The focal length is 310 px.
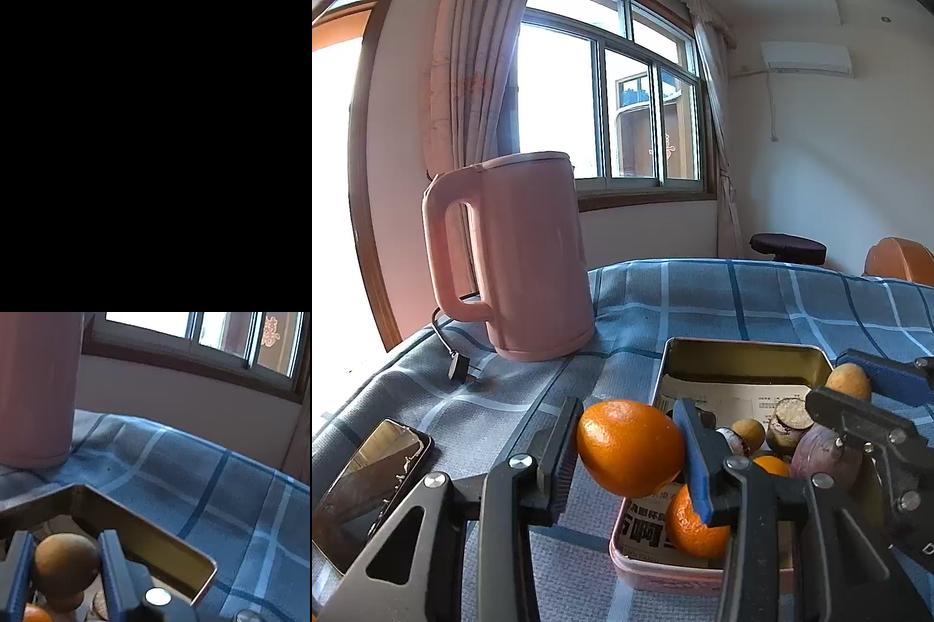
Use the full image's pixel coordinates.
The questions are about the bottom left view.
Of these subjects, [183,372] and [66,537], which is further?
[183,372]

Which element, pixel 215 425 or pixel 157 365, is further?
pixel 215 425

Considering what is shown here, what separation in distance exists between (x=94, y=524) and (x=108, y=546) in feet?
0.589

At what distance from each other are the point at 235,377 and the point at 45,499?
1.606 meters

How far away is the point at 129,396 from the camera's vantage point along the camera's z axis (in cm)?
130.4

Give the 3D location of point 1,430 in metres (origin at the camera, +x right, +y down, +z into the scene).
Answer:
(-0.188, -0.046, 0.339)

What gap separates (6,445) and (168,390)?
1.147m

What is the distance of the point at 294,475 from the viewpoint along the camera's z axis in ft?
7.608

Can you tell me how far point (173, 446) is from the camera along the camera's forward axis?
0.436 metres

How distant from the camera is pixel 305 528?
0.361m

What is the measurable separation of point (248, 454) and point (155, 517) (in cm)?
183.4

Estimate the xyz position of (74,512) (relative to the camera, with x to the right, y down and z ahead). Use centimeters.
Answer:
(-7.6, 4.4, 28.1)

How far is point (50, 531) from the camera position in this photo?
0.848 ft

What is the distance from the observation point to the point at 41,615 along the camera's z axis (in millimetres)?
153

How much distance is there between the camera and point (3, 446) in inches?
13.53

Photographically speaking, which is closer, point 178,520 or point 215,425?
point 178,520

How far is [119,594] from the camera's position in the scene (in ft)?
0.261
